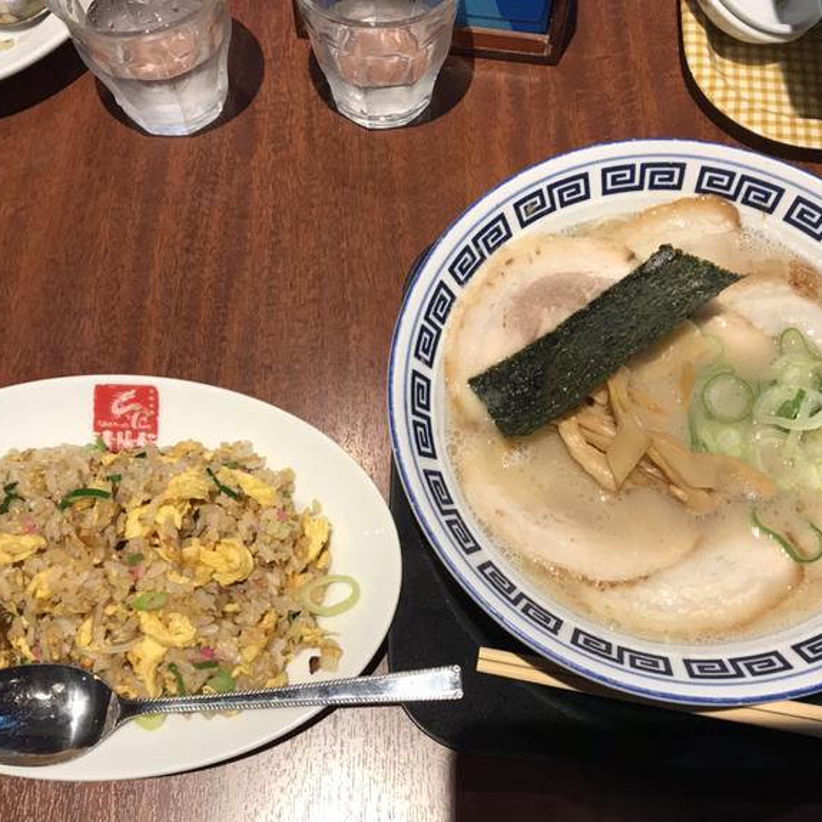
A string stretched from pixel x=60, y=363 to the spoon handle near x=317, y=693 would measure 184 millimeters.
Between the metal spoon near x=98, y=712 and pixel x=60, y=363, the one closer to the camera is the metal spoon near x=98, y=712.
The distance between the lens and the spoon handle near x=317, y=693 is 332 millimeters.
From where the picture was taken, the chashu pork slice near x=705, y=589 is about 340 millimeters away.
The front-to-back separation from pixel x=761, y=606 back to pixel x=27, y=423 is 54 millimeters.
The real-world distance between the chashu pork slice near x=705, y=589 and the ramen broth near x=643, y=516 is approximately 34 millimeters.
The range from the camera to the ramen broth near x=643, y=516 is 356 millimeters.
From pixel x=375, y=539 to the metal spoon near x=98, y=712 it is 114 millimeters.
